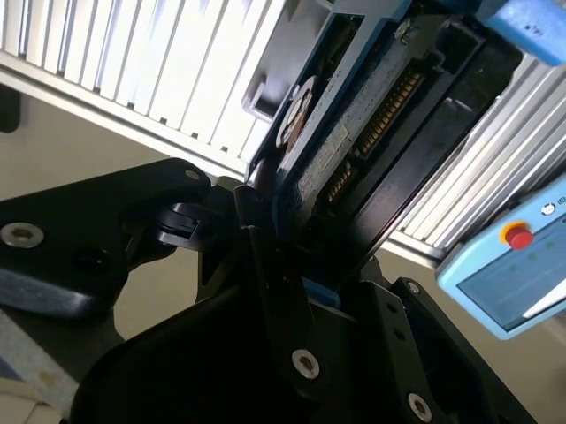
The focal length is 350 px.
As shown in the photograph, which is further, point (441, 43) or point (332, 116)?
point (332, 116)

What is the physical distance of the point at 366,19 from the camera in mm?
114

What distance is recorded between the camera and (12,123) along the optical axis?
118.5 cm

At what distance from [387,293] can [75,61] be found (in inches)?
17.12

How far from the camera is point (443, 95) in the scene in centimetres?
8.3

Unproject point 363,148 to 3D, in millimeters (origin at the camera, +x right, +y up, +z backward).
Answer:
(22, 19, -98)

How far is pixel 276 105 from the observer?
405 mm

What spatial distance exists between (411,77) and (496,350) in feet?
7.77

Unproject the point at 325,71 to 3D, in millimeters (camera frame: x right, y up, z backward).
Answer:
(18, 61, -149)

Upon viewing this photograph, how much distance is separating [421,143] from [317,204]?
3.4 centimetres

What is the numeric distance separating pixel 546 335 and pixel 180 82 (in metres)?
2.36

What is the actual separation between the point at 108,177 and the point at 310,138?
0.07 m

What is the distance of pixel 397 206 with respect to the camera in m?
0.09

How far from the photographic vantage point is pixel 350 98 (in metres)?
0.11

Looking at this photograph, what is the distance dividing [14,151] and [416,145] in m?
1.58

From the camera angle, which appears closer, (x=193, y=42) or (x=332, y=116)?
(x=332, y=116)

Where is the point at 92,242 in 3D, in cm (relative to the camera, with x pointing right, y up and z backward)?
(-3.8, -0.5, -6.8)

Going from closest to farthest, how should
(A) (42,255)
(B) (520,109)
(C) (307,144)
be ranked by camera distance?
(A) (42,255), (C) (307,144), (B) (520,109)

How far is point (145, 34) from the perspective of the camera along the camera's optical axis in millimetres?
373

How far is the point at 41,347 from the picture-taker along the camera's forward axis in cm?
5.5

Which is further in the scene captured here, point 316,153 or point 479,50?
point 316,153

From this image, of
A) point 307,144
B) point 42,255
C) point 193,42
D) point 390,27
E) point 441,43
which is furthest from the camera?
point 193,42

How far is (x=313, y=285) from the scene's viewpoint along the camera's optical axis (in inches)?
3.98
